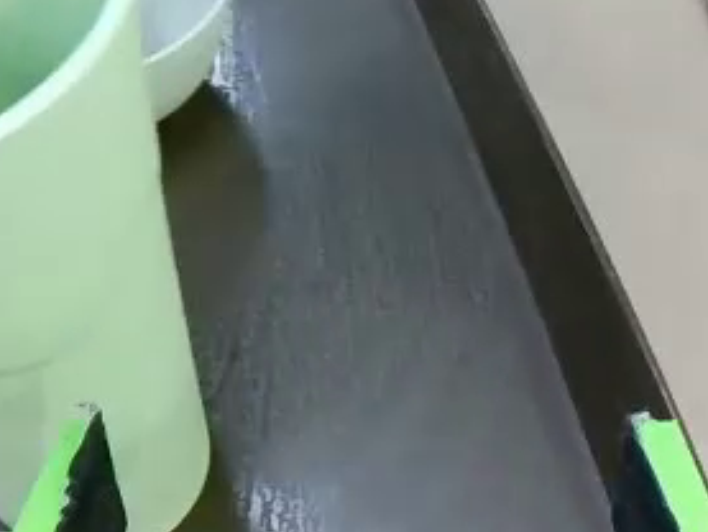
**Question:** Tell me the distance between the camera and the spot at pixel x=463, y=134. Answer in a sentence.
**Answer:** The estimated depth of the spot at pixel x=463, y=134 from the camera is 0.345 meters.

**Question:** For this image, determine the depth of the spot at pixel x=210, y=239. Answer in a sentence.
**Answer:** The spot at pixel x=210, y=239 sits 0.318 meters from the camera.

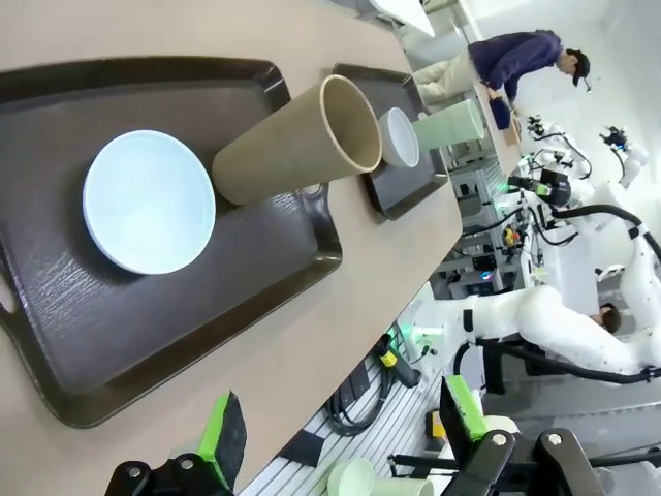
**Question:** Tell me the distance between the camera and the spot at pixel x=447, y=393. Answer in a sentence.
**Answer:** The estimated depth of the spot at pixel x=447, y=393 from the camera is 0.120 meters.

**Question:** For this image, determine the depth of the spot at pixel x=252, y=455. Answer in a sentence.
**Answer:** The spot at pixel x=252, y=455 sits 0.393 meters from the camera.

